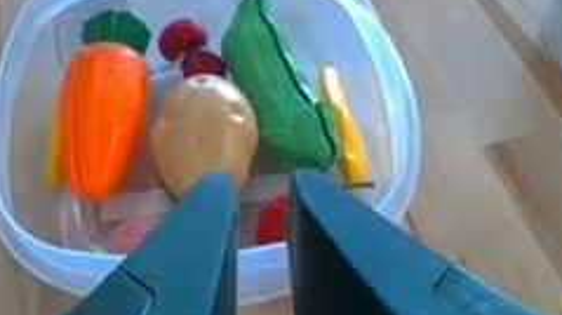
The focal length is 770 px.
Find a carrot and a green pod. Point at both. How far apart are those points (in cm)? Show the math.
Carrot: at (102, 109), depth ≈ 34.8 cm
Green pod: at (271, 83), depth ≈ 35.1 cm
Difference in the image plane ≈ 7.8 cm
Depth difference = 35.1 - 34.8 = 0.3 cm
Straight-line distance = √(difference in the image plane² + depth difference²) = √(7.8² + 0.3²) = 7.8 cm
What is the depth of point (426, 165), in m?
0.351
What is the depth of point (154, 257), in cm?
7.8
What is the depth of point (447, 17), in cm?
41.9
